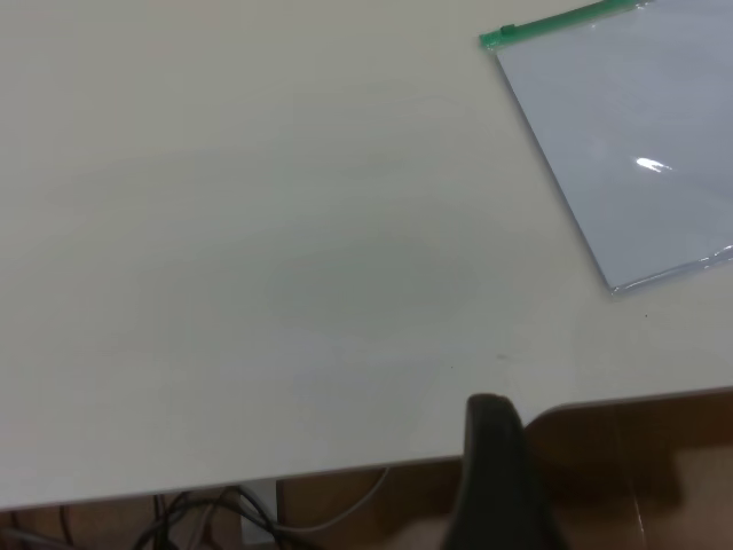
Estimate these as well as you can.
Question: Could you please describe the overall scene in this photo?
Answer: The view looks down on a pale, mostly empty tabletop, with a clear zip pouch with a green closure at the upper right. A blurry dark finger-like part, probably the gripper's, reaches in from the bottom edge. Below the table edge there are some cables and a brown surface.

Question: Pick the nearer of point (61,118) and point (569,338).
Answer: Point (569,338)

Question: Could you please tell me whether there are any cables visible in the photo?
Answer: Yes, there are cables.

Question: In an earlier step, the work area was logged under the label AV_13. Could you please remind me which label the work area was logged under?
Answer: The work area was logged under the label AV_13.

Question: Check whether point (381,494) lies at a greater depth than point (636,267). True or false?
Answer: True

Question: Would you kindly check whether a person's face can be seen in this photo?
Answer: No, no face is visible.

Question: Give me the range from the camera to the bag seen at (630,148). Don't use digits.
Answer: Twenty-one inches

